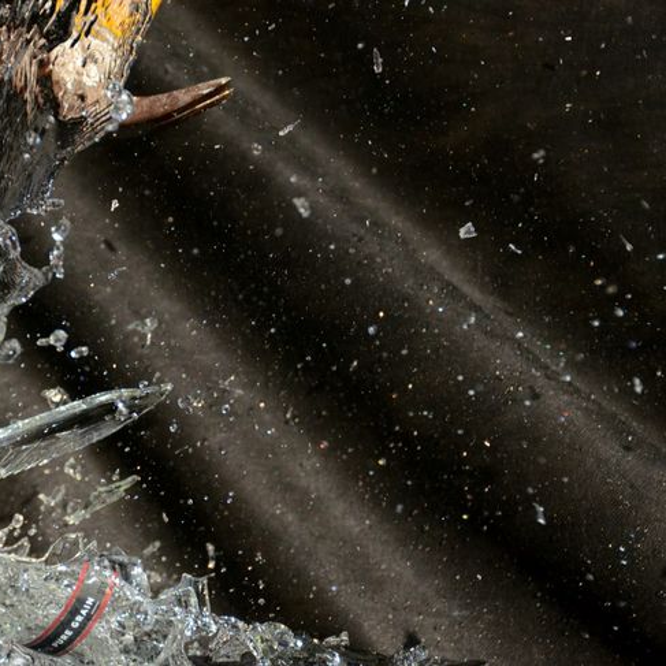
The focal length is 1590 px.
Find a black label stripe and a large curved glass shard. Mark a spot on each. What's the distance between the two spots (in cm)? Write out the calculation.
Black label stripe: at (75, 617), depth ≈ 84.2 cm
Large curved glass shard: at (44, 436), depth ≈ 91.5 cm
Difference across the image ≈ 9.4 cm
Depth difference = 91.5 − 84.2 = 7.3 cm
Distance = √(difference across the image² + depth difference²) = √(9.4² + 7.3²) = 11.9 cm
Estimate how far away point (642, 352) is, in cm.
86.7
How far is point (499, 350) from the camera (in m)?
0.886
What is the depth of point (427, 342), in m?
0.893
